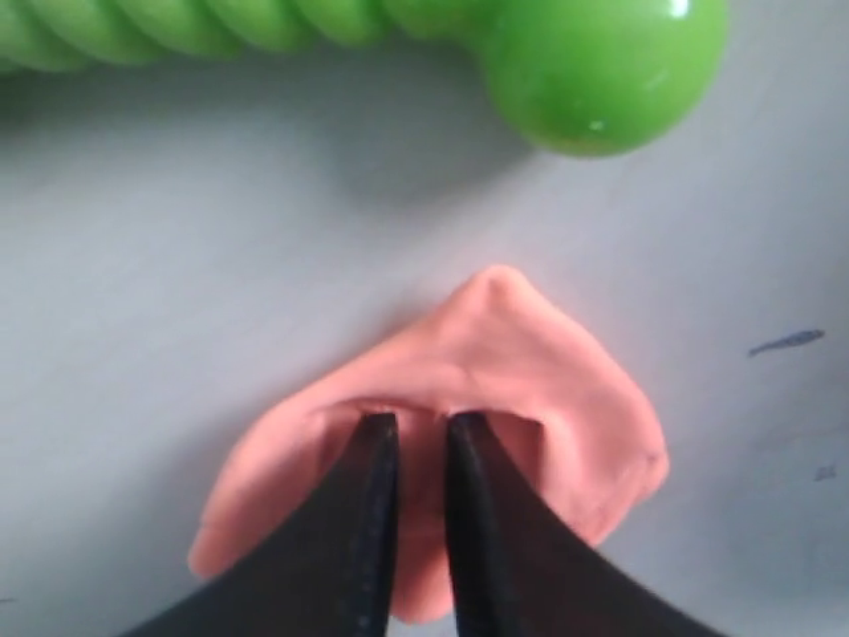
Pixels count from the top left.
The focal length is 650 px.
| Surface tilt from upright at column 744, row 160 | 90 degrees |
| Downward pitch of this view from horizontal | 67 degrees |
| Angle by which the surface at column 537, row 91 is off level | 44 degrees |
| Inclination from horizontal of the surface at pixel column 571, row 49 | 21 degrees |
